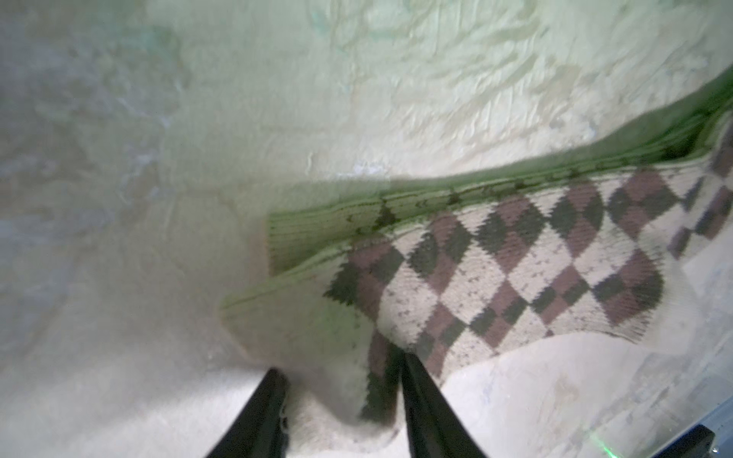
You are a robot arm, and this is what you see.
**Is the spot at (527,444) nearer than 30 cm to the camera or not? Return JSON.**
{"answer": true}

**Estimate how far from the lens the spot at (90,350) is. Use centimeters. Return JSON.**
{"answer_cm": 7.1}

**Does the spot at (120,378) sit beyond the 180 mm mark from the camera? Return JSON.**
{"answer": false}

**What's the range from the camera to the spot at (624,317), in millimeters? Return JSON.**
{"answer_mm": 124}

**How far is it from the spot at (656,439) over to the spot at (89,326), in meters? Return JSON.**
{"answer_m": 0.410}

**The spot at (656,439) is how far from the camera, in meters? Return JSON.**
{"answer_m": 0.231}

